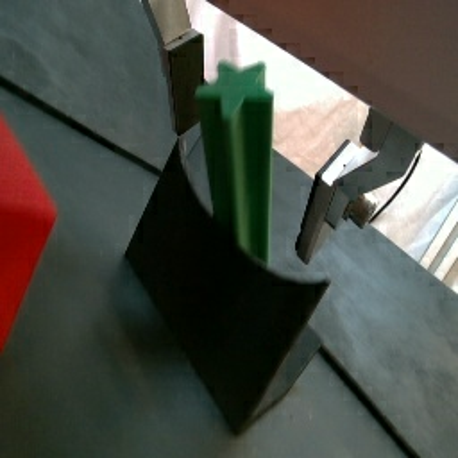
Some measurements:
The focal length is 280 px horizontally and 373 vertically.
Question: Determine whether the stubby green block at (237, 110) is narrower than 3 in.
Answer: yep

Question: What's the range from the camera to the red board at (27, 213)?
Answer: approx. 6.8 cm

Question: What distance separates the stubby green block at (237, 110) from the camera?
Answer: approx. 11.5 cm

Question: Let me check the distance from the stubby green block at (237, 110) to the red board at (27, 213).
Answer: approx. 7.9 cm

